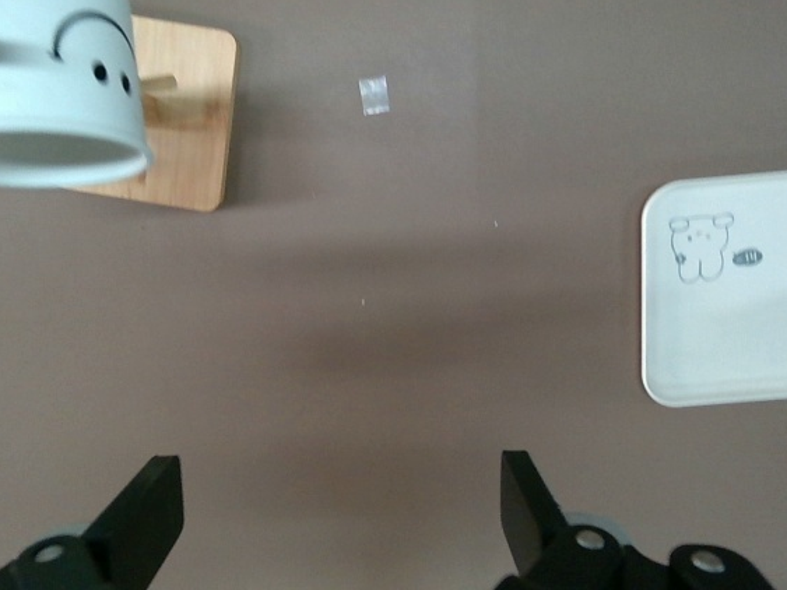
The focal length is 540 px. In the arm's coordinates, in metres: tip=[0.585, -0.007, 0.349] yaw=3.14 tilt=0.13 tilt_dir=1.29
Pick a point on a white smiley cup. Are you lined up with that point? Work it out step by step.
White smiley cup: at (34, 94)
Going straight down, the gripper lands at: (380, 247)
Offset right in the image ≈ -0.123 m
Offset up in the image ≈ 0.118 m
Image right, in the arm's axes = (cos(yaw), sin(yaw)) = (cos(3.14), sin(3.14)) = (-1.000, 0.002)
Image up, in the arm's axes = (-sin(yaw), cos(yaw)) = (-0.002, -1.000)
Move = offset right · image right + offset up · image up = -0.123 · (-1.000, 0.002) + 0.118 · (-0.002, -1.000) = (0.123, -0.118) m
New position = tip + move = (0.585, -0.007) + (0.123, -0.118) = (0.708, -0.125) m
Length of the move = √(0.123² + (-0.118)²) = 0.170 m
Lined up (within 0.02 m)? 0.170 ≥ 0.02, so no
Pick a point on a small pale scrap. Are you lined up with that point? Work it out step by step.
Small pale scrap: at (372, 87)
Going straight down, the gripper lands at: (380, 247)
Offset right in the image ≈ -0.004 m
Offset up in the image ≈ 0.145 m
Image right, in the arm's axes = (cos(yaw), sin(yaw)) = (cos(3.14), sin(3.14)) = (-1.000, 0.002)
Image up, in the arm's axes = (-sin(yaw), cos(yaw)) = (-0.002, -1.000)
Move = offset right · image right + offset up · image up = -0.004 · (-1.000, 0.002) + 0.145 · (-0.002, -1.000) = (0.004, -0.145) m
New position = tip + move = (0.585, -0.007) + (0.004, -0.145) = (0.589, -0.152) m
Length of the move = √(0.004² + (-0.145)²) = 0.145 m
Lined up (within 0.02 m)? 0.145 ≥ 0.02, so no
